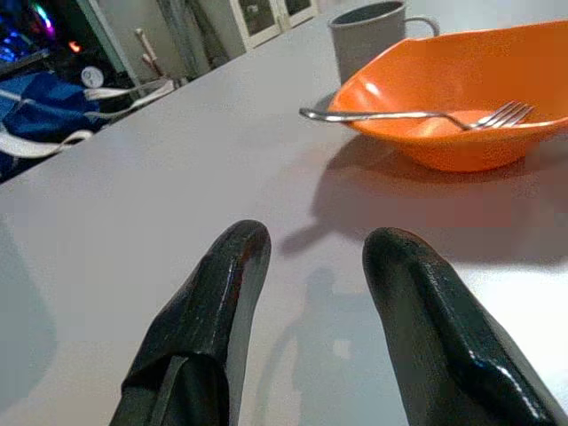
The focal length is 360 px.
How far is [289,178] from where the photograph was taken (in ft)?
1.04

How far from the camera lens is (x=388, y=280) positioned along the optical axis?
0.286ft

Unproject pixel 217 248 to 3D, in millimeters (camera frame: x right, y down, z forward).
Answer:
(-15, 8, 81)

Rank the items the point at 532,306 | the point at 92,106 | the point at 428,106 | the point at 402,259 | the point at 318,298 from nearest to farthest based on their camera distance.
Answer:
the point at 402,259, the point at 532,306, the point at 318,298, the point at 428,106, the point at 92,106

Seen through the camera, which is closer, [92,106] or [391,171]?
[391,171]

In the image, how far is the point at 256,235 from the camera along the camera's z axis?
0.305ft

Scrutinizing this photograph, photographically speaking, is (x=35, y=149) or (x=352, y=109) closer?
(x=352, y=109)

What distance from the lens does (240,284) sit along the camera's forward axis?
73 mm

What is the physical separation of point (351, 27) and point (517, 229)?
265mm

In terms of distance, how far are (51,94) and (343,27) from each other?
0.66 m

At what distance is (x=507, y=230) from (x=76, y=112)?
78.6cm

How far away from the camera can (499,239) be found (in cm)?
20.3

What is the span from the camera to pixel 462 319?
0.06 metres

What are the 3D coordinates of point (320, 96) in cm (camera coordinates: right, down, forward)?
(4.3, -14.7, 45.5)

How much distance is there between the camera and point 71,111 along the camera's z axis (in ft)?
2.38

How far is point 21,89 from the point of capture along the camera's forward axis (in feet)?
2.19

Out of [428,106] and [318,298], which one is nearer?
[318,298]

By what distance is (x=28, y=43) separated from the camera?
1.02 m

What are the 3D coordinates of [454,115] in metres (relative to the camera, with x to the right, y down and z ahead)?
(0.147, -0.086, 0.316)

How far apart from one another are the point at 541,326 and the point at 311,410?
108 mm

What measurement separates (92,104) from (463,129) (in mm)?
783

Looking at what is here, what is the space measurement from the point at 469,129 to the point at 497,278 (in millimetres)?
156

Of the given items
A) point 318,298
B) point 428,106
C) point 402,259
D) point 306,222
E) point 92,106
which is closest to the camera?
point 402,259
